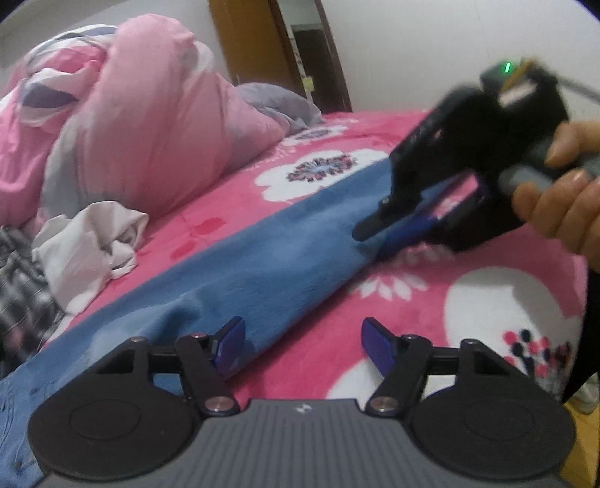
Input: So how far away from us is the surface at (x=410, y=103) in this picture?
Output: It's roughly 1612 mm from the lens.
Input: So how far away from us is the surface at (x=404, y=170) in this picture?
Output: It's roughly 164 mm from the lens.
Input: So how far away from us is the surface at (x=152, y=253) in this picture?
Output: It's roughly 400 mm from the lens.
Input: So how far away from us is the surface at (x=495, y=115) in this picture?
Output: It's roughly 122 mm from the lens.
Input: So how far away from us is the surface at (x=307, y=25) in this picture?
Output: It's roughly 2225 mm from the lens.
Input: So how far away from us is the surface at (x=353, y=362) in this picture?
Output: It's roughly 155 mm from the lens.
